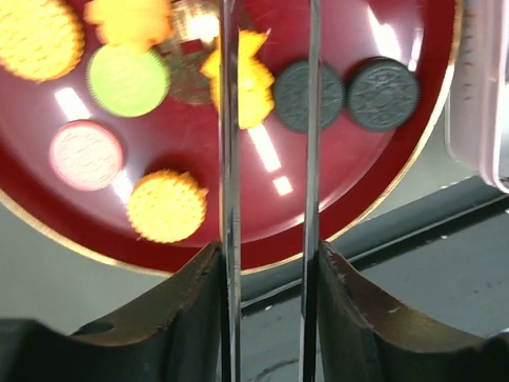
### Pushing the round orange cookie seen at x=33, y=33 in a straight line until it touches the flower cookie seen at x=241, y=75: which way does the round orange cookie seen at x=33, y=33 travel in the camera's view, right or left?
right

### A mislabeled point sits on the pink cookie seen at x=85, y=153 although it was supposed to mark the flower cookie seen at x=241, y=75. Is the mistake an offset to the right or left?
left

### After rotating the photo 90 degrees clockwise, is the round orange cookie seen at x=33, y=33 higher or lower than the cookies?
higher

